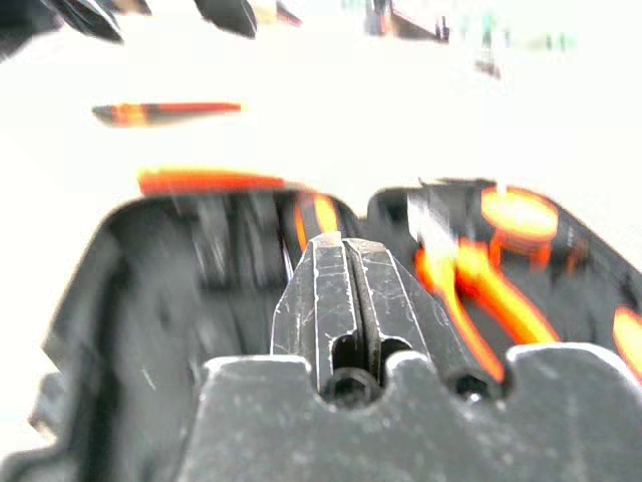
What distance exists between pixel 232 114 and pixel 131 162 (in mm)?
116

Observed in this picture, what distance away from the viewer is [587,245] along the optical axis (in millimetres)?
226

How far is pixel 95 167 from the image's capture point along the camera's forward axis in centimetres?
27.8

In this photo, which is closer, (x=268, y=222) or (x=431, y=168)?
(x=268, y=222)

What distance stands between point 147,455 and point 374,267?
0.394 feet

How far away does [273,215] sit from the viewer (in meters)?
0.228

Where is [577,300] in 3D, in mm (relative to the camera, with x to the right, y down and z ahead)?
(129, 31, 194)

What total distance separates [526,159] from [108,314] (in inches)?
14.63

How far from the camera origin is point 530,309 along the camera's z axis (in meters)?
0.187

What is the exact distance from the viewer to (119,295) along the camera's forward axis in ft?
0.598

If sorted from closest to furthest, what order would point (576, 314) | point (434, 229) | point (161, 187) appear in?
1. point (576, 314)
2. point (434, 229)
3. point (161, 187)

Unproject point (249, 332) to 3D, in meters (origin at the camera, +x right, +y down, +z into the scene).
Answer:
(-0.031, 0.043, 0.180)

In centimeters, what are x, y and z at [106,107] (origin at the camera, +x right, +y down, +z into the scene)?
(-18.8, -11.6, 35.1)

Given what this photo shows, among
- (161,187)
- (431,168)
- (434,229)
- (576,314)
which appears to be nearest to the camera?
(576,314)

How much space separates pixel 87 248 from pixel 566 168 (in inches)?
14.65

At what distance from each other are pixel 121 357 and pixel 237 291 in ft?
0.189

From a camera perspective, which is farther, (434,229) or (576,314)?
(434,229)

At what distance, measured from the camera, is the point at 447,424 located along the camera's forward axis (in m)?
0.043

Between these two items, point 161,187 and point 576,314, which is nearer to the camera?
point 576,314

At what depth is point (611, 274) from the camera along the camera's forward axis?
0.690ft

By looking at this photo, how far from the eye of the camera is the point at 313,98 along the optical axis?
1.402ft

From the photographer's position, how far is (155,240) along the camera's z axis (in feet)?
0.698

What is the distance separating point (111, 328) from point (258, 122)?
0.812 ft
